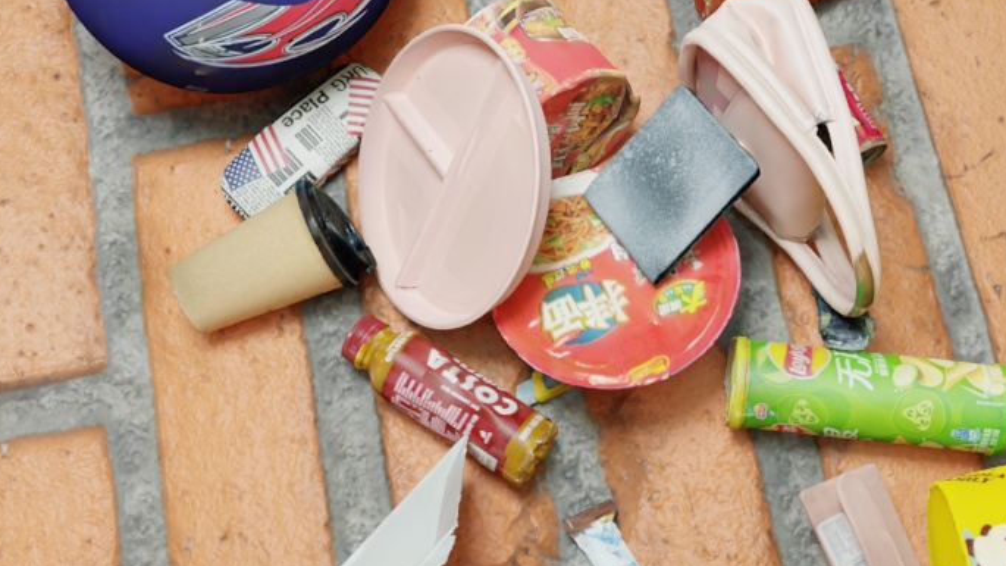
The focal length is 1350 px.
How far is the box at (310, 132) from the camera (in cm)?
110.7
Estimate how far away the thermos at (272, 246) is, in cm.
105.3
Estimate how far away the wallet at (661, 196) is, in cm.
100.2
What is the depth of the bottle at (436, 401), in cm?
103.5
